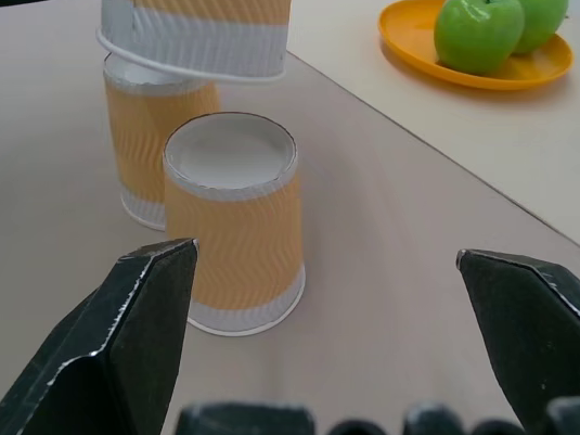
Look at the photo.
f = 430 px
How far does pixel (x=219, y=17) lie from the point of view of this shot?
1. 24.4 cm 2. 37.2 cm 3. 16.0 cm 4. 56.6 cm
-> 3.
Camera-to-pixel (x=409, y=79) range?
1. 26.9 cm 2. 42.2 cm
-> 2.
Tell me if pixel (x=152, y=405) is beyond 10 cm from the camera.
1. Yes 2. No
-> 2.
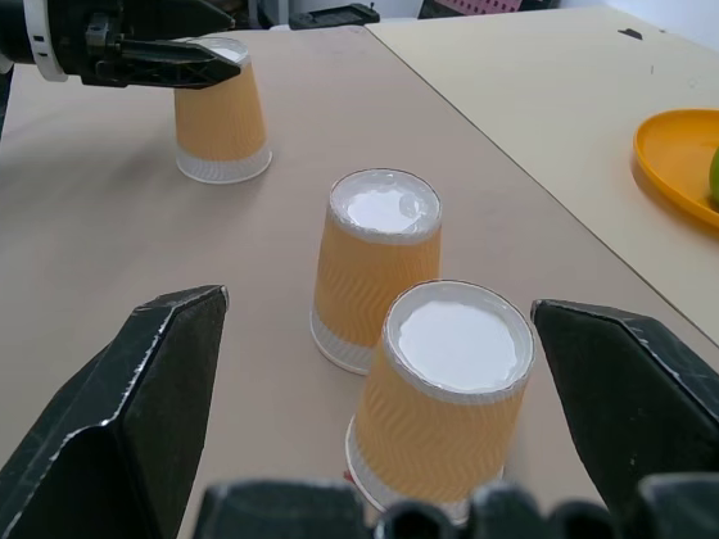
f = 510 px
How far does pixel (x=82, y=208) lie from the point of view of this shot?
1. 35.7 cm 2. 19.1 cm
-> 1.
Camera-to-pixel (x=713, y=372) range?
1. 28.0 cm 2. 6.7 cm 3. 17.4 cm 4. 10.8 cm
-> 2.
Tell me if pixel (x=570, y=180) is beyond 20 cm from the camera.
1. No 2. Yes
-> 2.
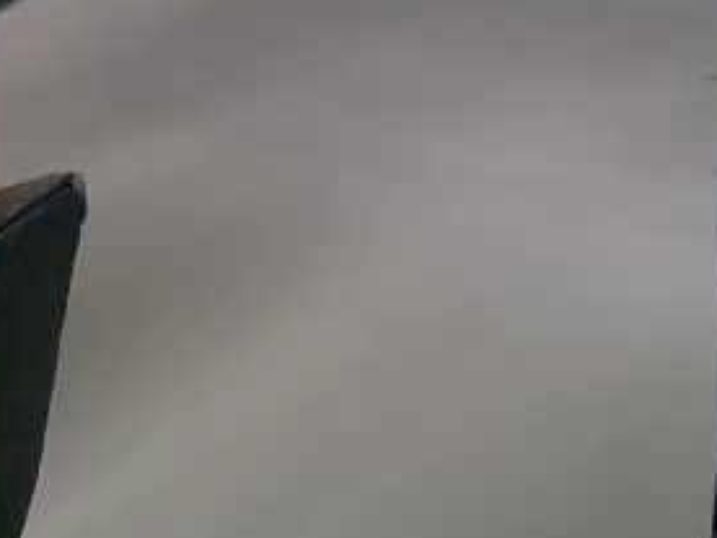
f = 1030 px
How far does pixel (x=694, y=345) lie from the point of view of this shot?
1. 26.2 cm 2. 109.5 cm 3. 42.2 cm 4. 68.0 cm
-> 1.
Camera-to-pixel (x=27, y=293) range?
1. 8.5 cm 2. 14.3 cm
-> 1.
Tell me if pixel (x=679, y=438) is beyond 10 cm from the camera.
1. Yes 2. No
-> 1.
